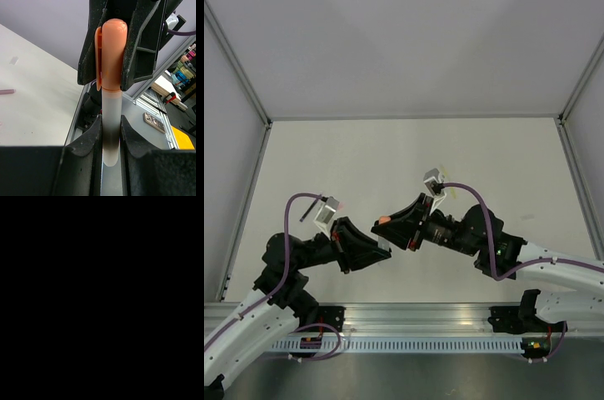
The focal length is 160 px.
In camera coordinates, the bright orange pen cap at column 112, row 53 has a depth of 9.2 centimeters.
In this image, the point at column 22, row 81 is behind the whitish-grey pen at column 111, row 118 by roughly 43.1 centimeters.
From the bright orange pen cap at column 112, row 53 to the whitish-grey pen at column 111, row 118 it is 4.7 centimeters.
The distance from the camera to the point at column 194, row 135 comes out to 330.4 centimeters.
